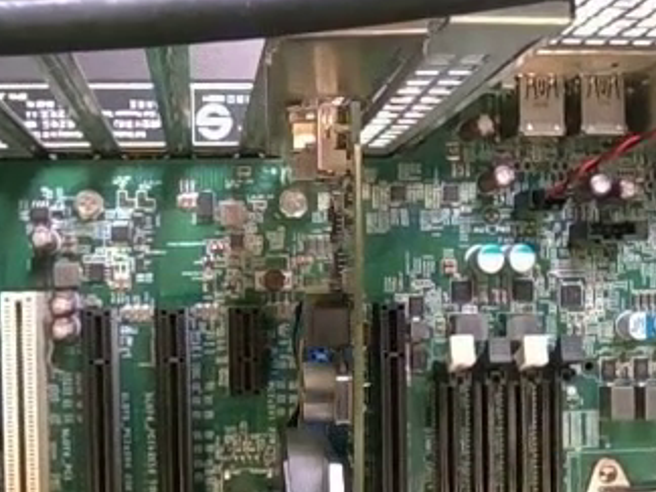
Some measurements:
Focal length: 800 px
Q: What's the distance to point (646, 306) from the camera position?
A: about 0.248 meters
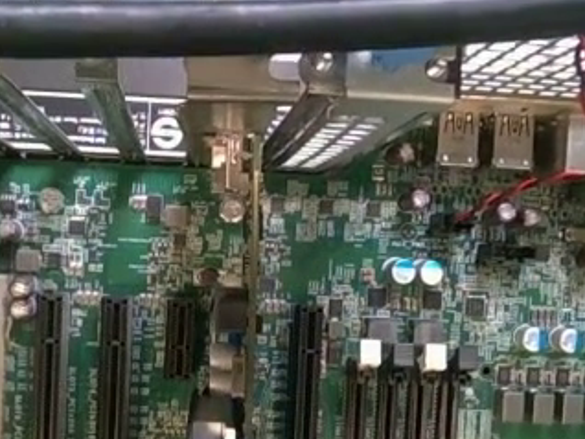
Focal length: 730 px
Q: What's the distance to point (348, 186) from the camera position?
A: about 0.244 meters
